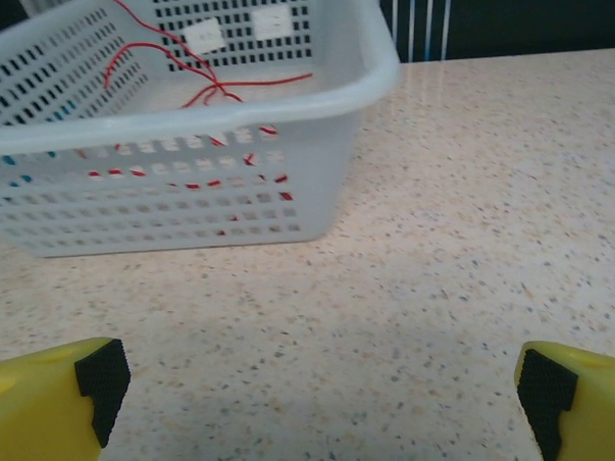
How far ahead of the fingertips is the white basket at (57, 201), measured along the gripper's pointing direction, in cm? Along where the gripper points, the separation between its tips and the white basket is 11.1 centimeters.
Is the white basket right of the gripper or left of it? To line up with the white basket, the gripper must shift left.
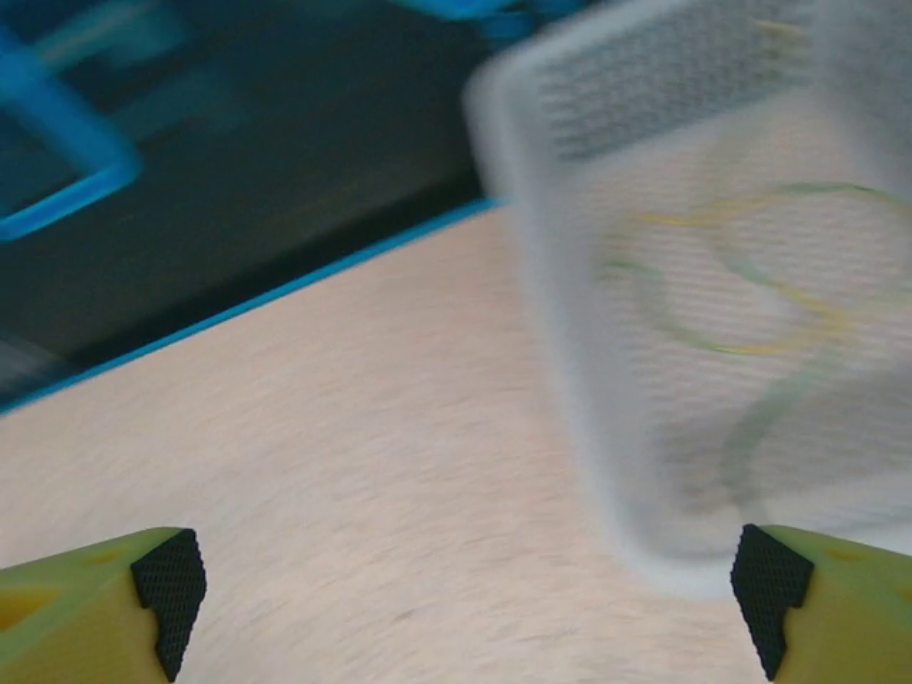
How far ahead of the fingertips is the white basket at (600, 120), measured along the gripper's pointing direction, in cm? Along where the gripper points, the separation between its tips and the white basket is 37.1 centimeters.
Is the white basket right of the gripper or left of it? To line up with the white basket, the gripper must shift right.
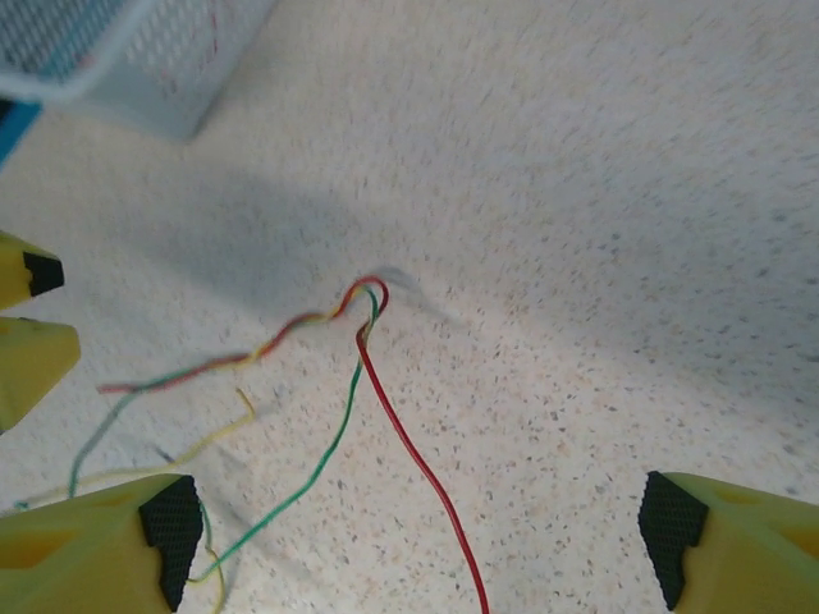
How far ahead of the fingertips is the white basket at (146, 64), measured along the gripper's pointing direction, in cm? Along where the gripper points, the separation between its tips and the white basket is 32.4 centimeters.
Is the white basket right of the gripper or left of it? To line up with the white basket, the gripper must shift left.
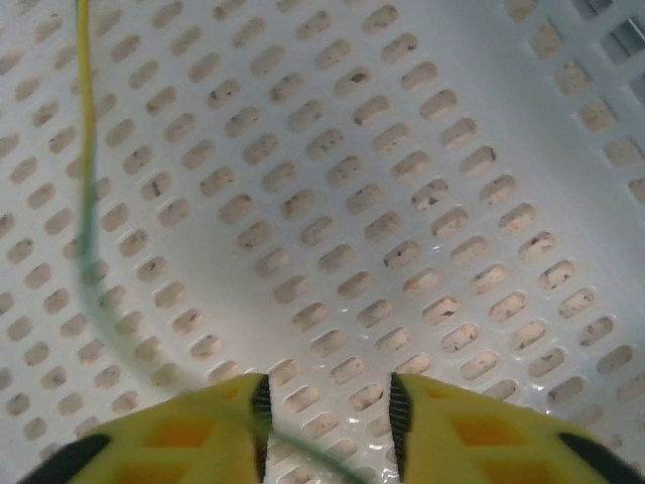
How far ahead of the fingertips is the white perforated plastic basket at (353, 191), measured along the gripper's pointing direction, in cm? Along where the gripper points, the separation between its tips and the white perforated plastic basket is 3.7 centimeters.
